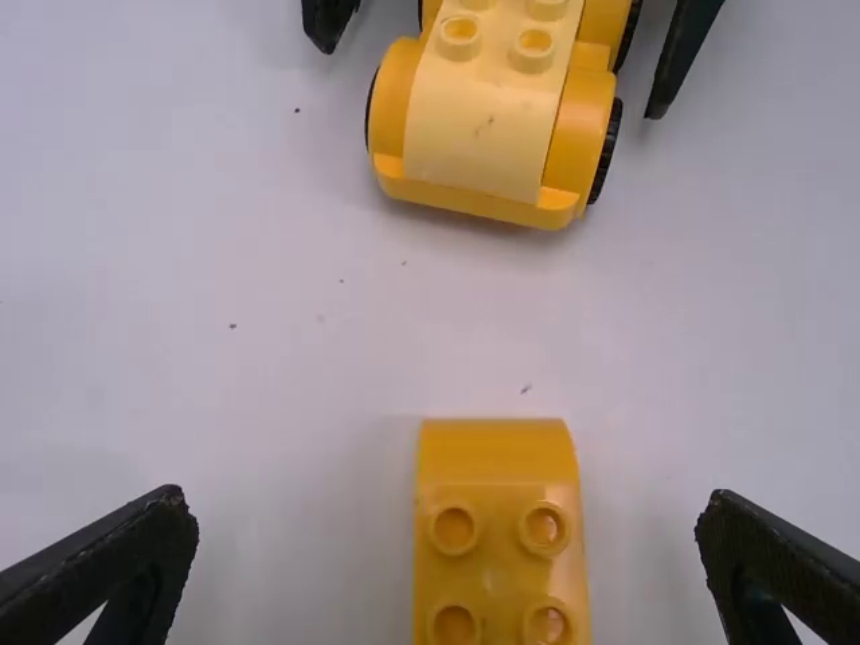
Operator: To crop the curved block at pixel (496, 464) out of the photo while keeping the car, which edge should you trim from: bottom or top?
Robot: bottom
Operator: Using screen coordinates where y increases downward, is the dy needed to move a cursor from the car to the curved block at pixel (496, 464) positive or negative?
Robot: positive
